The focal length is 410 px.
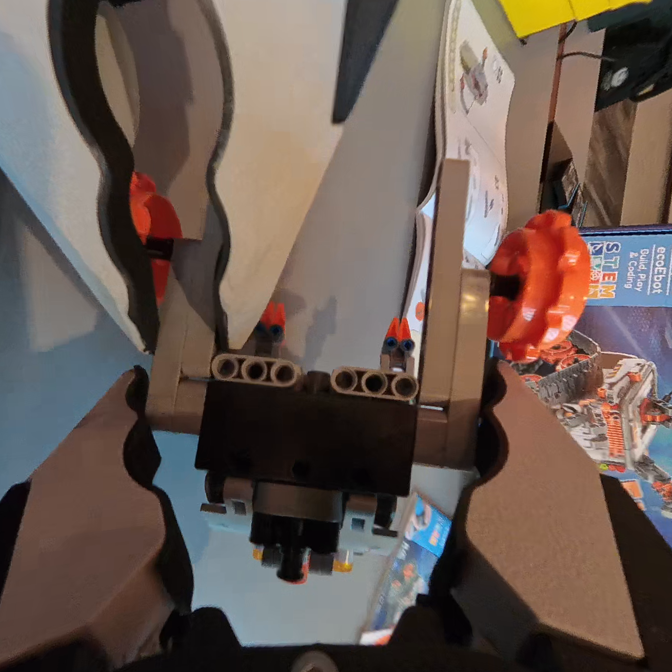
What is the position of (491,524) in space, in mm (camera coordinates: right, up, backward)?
(28, -34, -71)

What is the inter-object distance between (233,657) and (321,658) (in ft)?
0.037

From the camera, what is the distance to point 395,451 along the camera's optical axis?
105 mm

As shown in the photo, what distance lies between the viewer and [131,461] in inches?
3.41

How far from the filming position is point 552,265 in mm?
108

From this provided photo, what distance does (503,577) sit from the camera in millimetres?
61

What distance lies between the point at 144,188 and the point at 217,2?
0.202ft

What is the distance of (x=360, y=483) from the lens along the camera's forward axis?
0.103 m

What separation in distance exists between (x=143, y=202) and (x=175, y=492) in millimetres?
128

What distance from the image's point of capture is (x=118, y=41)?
114mm

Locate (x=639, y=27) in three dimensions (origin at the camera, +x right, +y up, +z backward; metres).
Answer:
(1.397, 1.390, -2.196)

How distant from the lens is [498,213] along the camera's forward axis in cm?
39.5

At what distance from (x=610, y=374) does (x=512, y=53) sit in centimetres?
32.0

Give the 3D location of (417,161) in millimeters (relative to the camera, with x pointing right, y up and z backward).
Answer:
(59, 123, -327)

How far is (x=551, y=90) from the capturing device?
1.751 ft

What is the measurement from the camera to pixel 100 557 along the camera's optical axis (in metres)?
0.063
